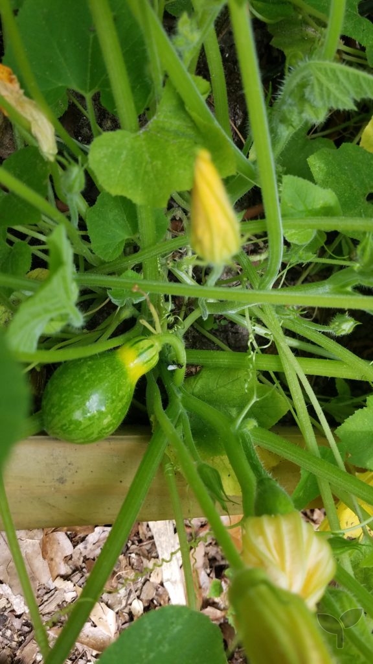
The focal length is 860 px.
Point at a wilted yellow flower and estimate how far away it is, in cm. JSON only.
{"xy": [212, 214], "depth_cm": 49.0}
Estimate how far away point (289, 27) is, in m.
0.846
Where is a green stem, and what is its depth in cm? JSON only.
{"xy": [300, 406], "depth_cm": 80.5}
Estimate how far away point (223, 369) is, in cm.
82.0
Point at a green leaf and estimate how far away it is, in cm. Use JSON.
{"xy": [155, 155], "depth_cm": 61.7}
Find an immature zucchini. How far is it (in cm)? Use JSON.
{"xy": [96, 391], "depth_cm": 70.8}
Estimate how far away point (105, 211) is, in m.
0.705
